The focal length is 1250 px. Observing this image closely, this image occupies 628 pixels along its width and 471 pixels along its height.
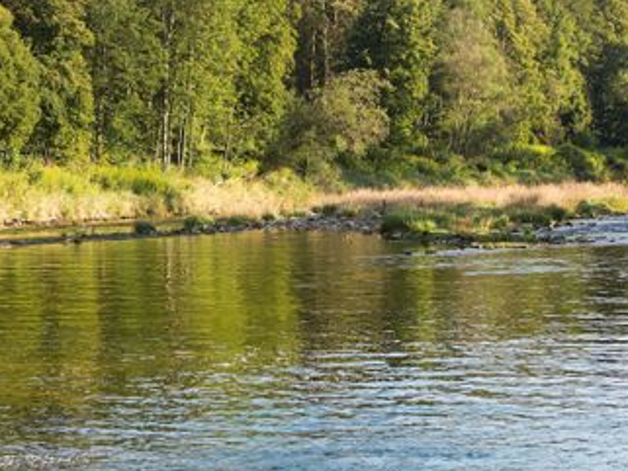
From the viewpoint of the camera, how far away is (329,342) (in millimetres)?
21166

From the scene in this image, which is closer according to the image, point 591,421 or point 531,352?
point 591,421

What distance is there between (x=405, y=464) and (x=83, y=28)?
223 feet

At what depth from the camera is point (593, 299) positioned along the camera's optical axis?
87.7 feet

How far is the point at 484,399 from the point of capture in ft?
52.2

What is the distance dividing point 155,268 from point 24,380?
1796 cm

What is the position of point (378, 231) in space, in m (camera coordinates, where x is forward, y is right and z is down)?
(50.57, 2.61, -0.16)

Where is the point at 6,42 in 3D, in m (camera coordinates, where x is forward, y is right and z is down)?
(70.58, -17.15, -10.83)

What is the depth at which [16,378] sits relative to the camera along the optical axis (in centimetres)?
1814

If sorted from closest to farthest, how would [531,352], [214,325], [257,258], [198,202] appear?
1. [531,352]
2. [214,325]
3. [257,258]
4. [198,202]

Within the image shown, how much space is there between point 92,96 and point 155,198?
54.9ft

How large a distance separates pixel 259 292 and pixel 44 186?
35568 mm

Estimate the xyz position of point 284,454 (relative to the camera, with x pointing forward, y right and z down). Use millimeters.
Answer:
(13099, -302, 2278)

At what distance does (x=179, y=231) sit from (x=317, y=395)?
1431 inches

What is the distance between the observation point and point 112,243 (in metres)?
46.4

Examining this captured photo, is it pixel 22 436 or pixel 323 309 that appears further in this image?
pixel 323 309

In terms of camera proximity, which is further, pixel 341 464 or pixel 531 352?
pixel 531 352

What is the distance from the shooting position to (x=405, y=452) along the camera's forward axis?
13102 mm

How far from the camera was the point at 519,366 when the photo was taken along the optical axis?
60.6ft

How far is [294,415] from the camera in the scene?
1512 centimetres

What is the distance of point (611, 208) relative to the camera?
61.8 meters

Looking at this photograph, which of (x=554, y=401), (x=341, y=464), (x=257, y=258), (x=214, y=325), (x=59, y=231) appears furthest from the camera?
(x=59, y=231)

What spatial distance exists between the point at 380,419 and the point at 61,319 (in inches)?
448
